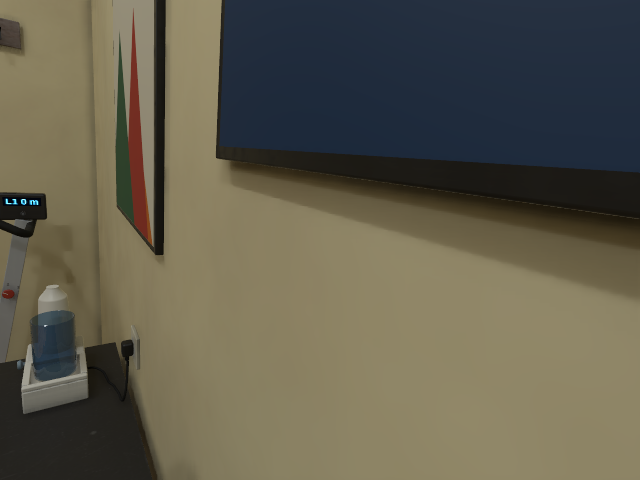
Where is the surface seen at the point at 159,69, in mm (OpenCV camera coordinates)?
(-246, -261, 543)

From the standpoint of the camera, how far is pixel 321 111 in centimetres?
20.3

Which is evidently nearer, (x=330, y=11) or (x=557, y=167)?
(x=557, y=167)

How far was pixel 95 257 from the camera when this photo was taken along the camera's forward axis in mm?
1792

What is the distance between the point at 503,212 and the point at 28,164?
78.38 inches

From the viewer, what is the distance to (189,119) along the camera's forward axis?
1.502 ft

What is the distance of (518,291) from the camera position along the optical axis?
133 millimetres

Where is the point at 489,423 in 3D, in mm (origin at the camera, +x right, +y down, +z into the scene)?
(69, 75, 144)

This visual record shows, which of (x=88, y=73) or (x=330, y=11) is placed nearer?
(x=330, y=11)

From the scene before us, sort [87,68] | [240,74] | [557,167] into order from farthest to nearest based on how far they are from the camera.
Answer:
[87,68] > [240,74] > [557,167]

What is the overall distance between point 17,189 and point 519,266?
2.015 meters

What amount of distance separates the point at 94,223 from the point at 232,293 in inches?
68.32

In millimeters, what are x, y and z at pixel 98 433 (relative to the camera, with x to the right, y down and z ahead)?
(-504, 440, 807)

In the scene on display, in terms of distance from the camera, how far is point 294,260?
0.262m

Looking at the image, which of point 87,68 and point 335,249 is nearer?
point 335,249

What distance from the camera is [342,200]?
0.702 ft

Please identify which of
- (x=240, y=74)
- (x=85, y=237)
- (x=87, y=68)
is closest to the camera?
(x=240, y=74)

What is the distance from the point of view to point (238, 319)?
1.160 ft

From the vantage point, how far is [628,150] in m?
0.094

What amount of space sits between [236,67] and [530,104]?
250 mm

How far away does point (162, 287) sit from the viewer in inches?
24.84

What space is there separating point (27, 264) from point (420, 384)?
2.030 metres

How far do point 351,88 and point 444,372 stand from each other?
14.5 cm
